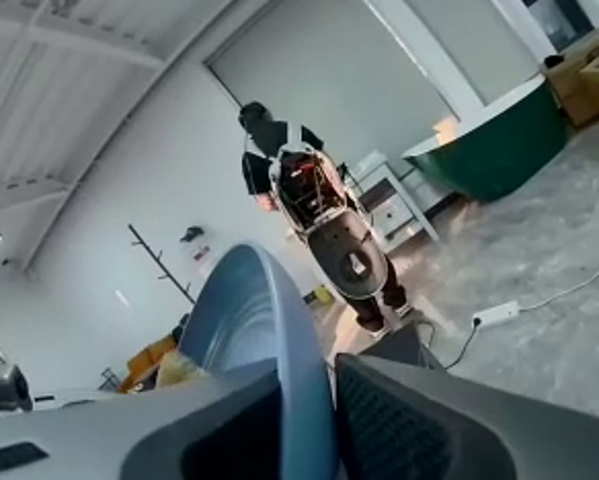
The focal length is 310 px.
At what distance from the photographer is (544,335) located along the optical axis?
97.0 cm

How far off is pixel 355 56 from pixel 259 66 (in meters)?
0.93

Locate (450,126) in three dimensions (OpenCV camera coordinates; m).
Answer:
(1.374, -1.030, 2.511)

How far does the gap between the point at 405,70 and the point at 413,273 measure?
1814 millimetres

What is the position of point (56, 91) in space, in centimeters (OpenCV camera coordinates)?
(-207.1, -117.8, 209.2)

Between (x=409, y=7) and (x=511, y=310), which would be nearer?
(x=511, y=310)

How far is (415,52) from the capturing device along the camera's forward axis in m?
2.31

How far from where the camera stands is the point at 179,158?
3040mm

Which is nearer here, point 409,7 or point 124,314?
point 409,7

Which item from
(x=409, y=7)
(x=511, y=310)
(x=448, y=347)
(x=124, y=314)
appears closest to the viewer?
(x=511, y=310)

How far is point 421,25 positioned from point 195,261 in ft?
10.57

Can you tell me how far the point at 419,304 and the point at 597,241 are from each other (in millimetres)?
1036

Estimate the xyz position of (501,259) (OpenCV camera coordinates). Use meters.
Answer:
(1.113, 0.129, 1.517)

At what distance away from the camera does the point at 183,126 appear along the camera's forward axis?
294.0 cm

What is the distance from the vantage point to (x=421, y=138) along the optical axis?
2.60m

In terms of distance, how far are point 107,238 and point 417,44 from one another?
395.2 cm

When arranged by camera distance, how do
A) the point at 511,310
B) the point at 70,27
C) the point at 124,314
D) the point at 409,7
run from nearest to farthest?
the point at 511,310 < the point at 70,27 < the point at 409,7 < the point at 124,314

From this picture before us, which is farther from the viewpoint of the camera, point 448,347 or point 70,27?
point 70,27

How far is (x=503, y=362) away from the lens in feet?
3.40

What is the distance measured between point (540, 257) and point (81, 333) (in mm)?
5358

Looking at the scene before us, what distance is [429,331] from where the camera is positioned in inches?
59.93

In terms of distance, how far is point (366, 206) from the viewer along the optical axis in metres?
2.33

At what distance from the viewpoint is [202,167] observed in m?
3.02
